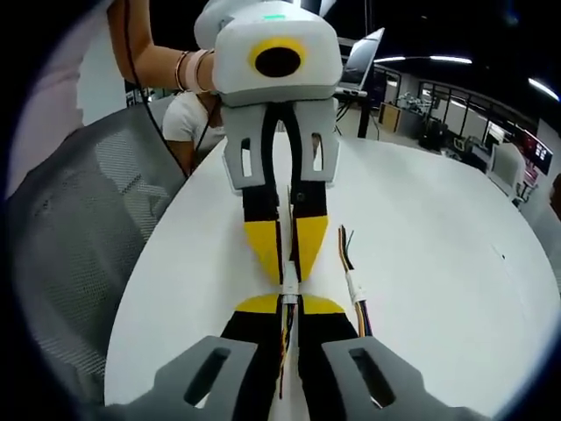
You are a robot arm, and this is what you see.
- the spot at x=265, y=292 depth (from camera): 6.0 inches
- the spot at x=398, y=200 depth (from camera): 10.7 inches
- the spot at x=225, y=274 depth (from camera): 6.5 inches
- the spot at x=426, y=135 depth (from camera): 135.1 inches
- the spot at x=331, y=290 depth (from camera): 6.1 inches
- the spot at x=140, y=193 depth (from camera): 8.3 inches
